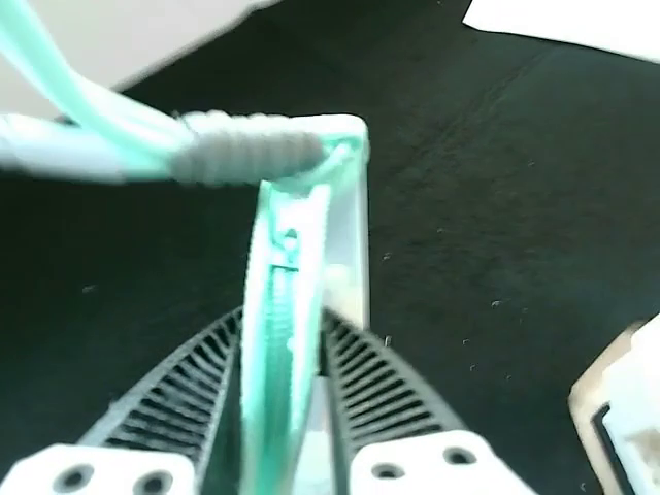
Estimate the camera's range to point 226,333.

Around 11.8 cm.

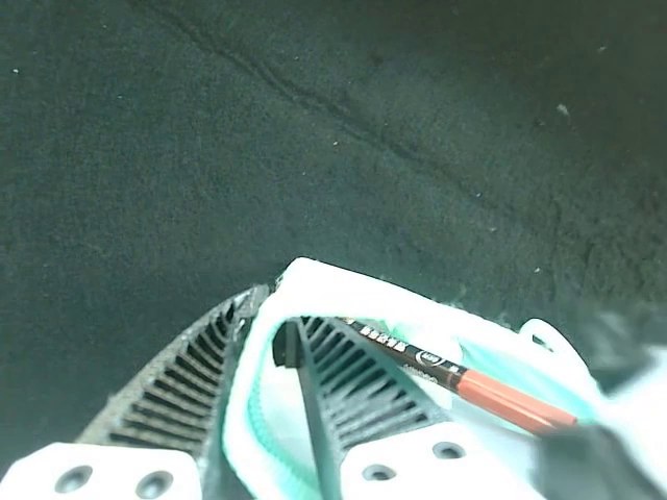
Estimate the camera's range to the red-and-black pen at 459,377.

Around 13.0 cm.

